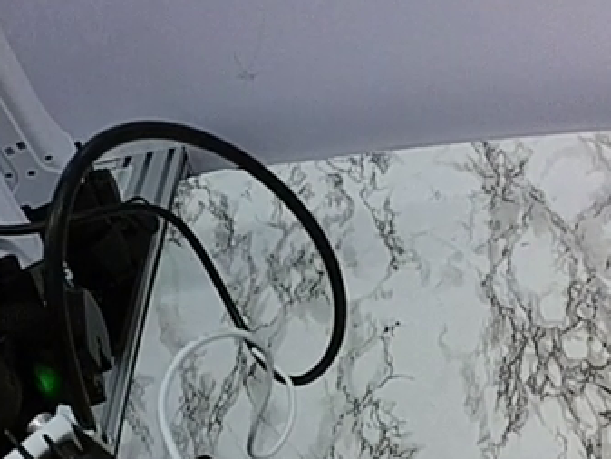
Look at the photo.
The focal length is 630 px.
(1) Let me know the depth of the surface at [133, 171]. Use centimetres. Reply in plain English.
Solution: The range from the camera to the surface at [133, 171] is 74.4 cm.
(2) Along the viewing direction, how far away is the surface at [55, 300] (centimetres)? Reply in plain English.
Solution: The range from the camera to the surface at [55, 300] is 24.1 cm.
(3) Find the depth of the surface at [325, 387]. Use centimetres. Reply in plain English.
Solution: Seen from the camera, the surface at [325, 387] lies at a depth of 46.6 cm.
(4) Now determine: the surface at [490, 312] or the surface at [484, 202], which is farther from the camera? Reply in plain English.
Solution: Of the surface at [490, 312] and the surface at [484, 202], the one sitting further away is the surface at [484, 202].
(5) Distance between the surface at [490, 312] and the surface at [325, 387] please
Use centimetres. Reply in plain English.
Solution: The estimated distance from the surface at [325, 387] to the surface at [490, 312] is 14.9 cm.
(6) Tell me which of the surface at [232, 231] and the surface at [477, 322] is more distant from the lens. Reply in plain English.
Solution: Of the pair the surface at [232, 231] and the surface at [477, 322], the one farther out is the surface at [232, 231].
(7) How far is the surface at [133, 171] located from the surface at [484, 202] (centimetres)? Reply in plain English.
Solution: The straight-line distance between the surface at [133, 171] and the surface at [484, 202] is 41.5 cm.
